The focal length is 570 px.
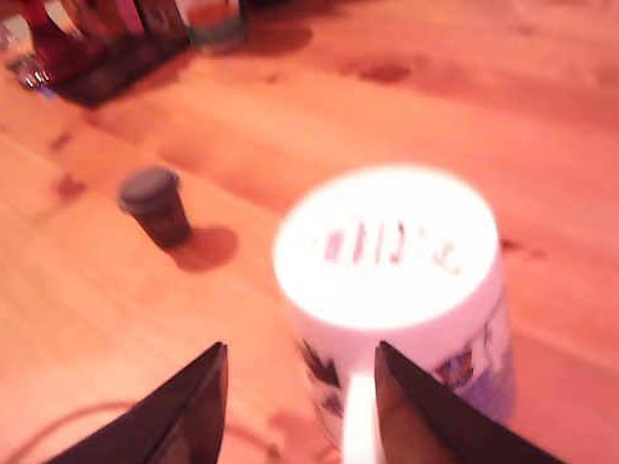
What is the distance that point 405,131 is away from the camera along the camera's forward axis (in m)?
0.361

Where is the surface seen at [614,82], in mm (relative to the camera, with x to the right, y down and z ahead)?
(182, -89, 347)

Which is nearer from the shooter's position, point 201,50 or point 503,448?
point 503,448

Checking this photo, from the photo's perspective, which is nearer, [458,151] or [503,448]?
[503,448]

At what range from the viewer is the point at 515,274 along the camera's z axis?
0.262 metres

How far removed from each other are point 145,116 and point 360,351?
35.5 cm

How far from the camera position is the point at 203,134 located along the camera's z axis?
0.417 meters

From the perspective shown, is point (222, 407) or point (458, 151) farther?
point (458, 151)

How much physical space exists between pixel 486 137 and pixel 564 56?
0.096 metres

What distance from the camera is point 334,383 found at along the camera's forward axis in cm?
17.8

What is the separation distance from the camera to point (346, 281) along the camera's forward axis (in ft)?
0.557

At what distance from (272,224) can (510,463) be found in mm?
251

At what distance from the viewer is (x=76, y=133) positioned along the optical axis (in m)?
0.463

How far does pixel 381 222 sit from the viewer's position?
0.607 feet

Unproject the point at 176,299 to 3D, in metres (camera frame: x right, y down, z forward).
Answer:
(-0.071, 0.036, 0.299)

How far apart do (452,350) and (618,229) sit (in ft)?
0.491

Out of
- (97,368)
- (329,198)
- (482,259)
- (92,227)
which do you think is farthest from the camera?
(92,227)

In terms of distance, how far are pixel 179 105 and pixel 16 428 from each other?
280 millimetres

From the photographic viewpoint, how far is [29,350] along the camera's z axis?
0.296m

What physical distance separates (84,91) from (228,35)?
143 millimetres

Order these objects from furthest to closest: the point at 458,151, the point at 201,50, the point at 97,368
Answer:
the point at 201,50 > the point at 458,151 > the point at 97,368

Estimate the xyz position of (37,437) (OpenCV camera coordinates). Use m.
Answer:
(-0.124, 0.094, 0.255)

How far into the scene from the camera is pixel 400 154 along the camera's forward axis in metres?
0.345
